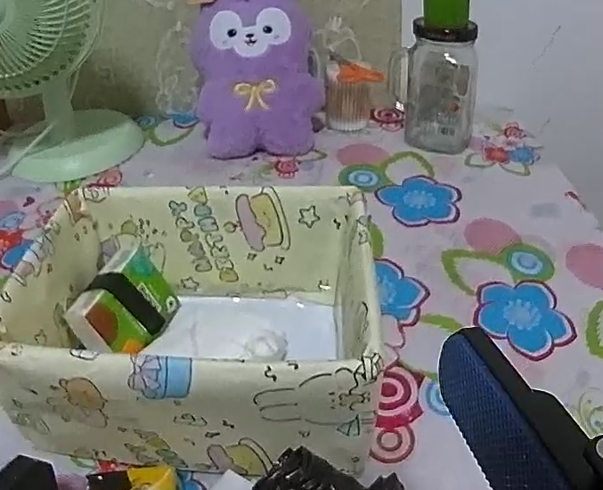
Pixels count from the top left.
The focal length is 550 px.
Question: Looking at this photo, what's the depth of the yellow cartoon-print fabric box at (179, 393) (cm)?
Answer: 23 cm.

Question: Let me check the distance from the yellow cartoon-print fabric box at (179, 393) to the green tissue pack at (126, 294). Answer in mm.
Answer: 124 mm.

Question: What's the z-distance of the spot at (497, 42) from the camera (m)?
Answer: 0.65 m.

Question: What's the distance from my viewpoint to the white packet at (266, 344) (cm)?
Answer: 32 cm.

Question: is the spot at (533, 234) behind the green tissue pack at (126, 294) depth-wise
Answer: Yes.

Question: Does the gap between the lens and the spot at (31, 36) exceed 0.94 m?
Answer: No.

